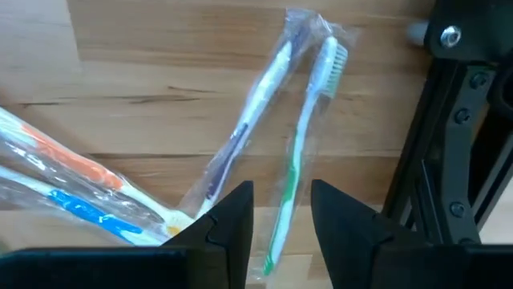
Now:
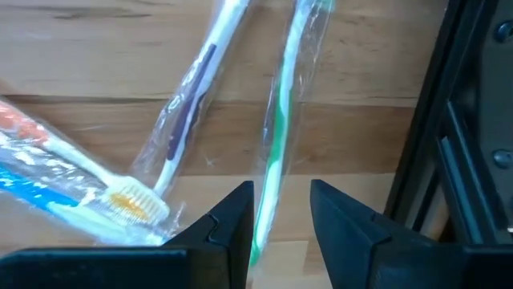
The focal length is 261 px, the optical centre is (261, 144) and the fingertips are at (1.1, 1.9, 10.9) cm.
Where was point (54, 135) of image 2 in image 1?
[124, 181]
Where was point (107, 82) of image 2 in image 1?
[164, 144]
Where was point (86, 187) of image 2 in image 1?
[147, 219]
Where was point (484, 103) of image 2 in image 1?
[446, 166]
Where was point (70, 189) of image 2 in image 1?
[137, 221]
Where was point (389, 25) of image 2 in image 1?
[378, 100]
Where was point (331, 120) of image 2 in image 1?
[333, 167]
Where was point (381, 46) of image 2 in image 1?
[372, 115]
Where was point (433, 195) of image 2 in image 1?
[410, 228]
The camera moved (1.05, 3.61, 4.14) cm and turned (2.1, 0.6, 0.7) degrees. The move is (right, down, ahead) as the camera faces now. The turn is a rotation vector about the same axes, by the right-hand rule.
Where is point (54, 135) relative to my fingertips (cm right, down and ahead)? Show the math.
Match in image 1: (124, 181)
Lens distortion: small
Without the rotation = (124, 181) rotated by (-2.1, -0.6, -0.7) degrees = (120, 193)
Disparity in x = 120 - 54 = 66 px
Pixels from centre = 120 - 261 = -141 px
Depth = (focal length * move right - pixels from centre * move ahead) / disparity = (261 * 1.05 - (-141) * 4.14) / 66 = (274.05 - (-583.74)) / 66 = 857.79 / 66 = 13.0 cm
Right of the camera ≈ -10.5 cm
Down from the camera ≈ -0.5 cm
Offset = (right, down, depth) - fingertips = (-10.5, -0.5, 13.0) - (1.1, 1.9, 10.9) = (-11.6, -2.4, 2.1) cm
Would the fingertips close on that exact spot? no
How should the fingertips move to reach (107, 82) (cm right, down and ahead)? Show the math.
Match in image 1: (164, 144)
Lens distortion: small
Without the rotation = (164, 144) rotated by (-2.1, -0.6, -0.7) degrees = (161, 155)
Disparity in y = 155 - 82 = 73 px
Pixels from centre = 155 - 144 = 11 px
Depth = (focal length * move down - pixels from centre * move ahead) / disparity = (261 * 3.61 - 11 * 4.14) / 73 = (942.21 - 45.54) / 73 = 896.67 / 73 = 12.3 cm
Right of the camera ≈ -7.4 cm
Down from the camera ≈ -3.0 cm
Offset = (right, down, depth) - fingertips = (-7.4, -3.0, 12.3) - (1.1, 1.9, 10.9) = (-8.5, -4.9, 1.4) cm
Would the fingertips close on that exact spot? no
